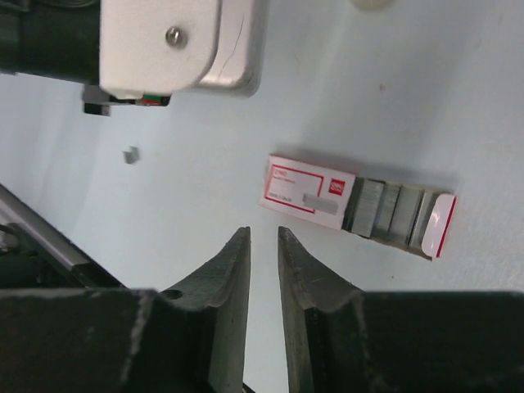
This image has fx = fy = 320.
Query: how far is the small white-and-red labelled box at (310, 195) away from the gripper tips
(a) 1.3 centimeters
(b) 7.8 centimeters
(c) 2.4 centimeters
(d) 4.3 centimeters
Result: b
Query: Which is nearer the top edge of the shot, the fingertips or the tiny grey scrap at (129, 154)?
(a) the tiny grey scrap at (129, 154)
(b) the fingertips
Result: a
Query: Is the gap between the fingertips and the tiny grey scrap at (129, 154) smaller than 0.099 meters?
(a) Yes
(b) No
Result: b
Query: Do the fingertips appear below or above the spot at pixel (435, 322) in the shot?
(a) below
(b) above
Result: b
